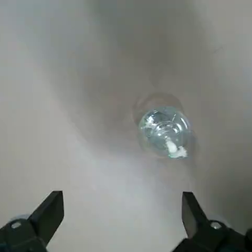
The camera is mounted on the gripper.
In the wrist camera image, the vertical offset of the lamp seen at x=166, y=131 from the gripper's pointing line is 23 mm up.
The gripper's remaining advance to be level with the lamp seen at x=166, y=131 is 189 mm.
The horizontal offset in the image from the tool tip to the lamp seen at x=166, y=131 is 57 mm to the right.
